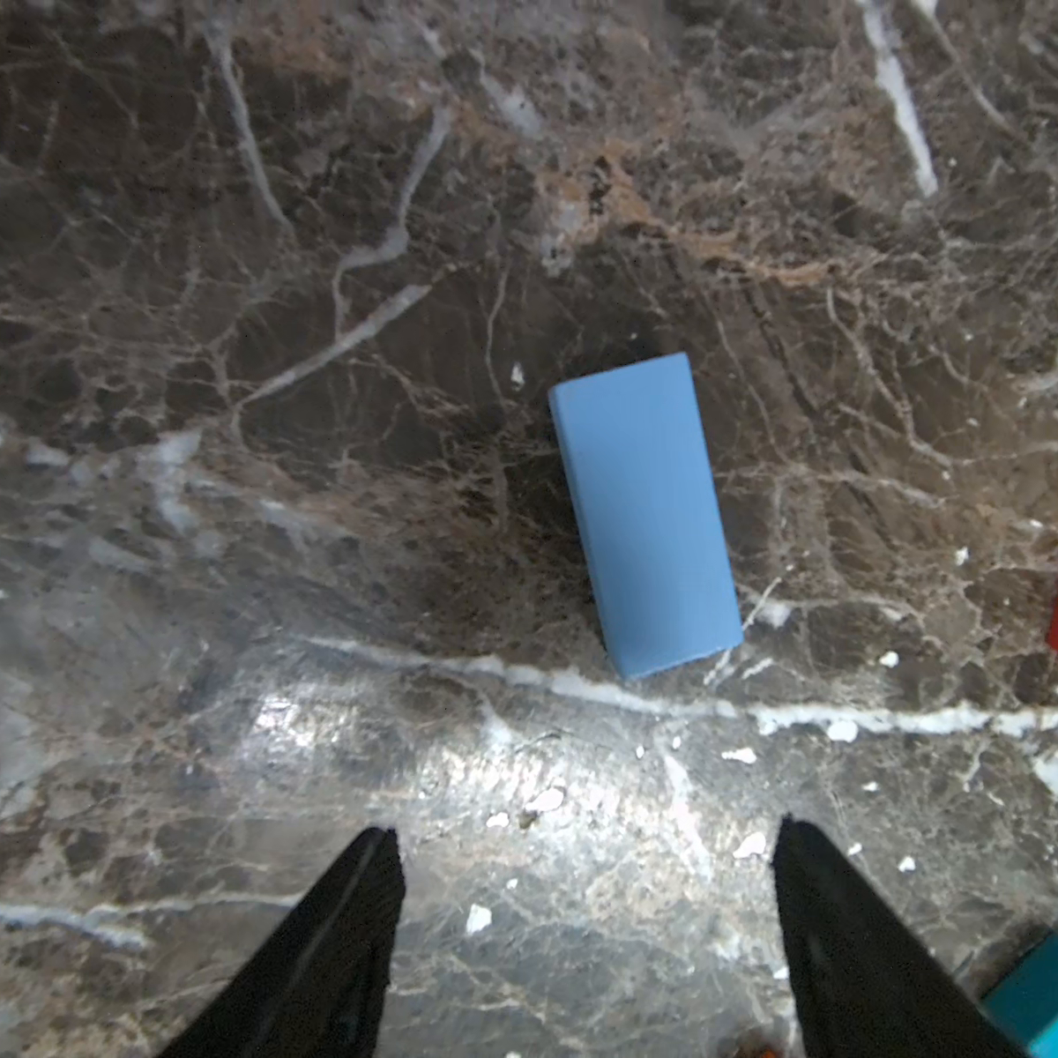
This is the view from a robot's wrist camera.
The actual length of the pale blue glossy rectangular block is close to 6.0 centimetres.
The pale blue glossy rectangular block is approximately 3.0 centimetres in width.
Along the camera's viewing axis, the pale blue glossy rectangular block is 12.4 centimetres out.
